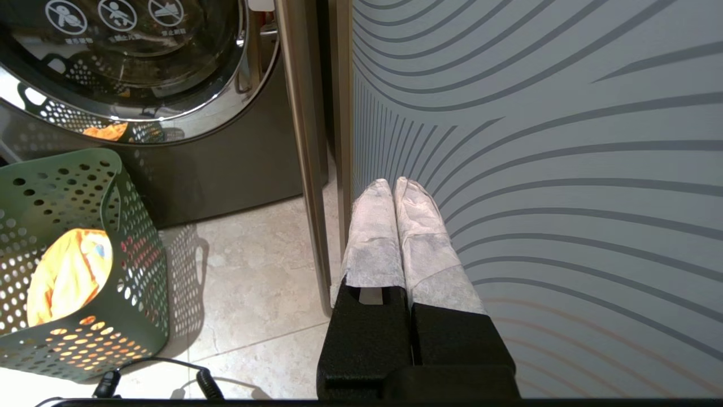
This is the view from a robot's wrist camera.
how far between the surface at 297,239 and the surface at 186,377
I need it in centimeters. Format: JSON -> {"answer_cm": 38.2}
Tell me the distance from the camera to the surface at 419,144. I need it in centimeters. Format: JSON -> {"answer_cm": 28.4}
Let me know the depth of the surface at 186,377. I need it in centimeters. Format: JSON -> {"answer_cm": 72.9}
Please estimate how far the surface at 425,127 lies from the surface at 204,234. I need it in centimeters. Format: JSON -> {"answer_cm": 82.9}
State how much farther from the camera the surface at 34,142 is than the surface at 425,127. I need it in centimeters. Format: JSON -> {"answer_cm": 42.8}
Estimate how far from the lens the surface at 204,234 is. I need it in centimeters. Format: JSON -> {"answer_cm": 94.6}
